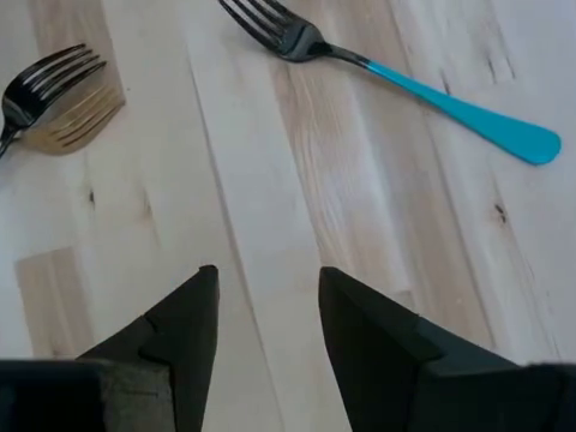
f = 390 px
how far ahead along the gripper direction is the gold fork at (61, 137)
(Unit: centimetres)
13

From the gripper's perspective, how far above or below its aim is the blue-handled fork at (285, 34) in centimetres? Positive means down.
-8

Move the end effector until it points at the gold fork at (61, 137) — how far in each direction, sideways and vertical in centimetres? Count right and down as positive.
[-11, -2]

